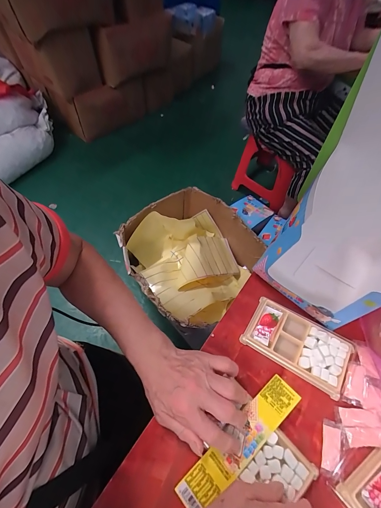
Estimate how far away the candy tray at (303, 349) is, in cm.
36.2
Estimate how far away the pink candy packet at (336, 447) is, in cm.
30.0
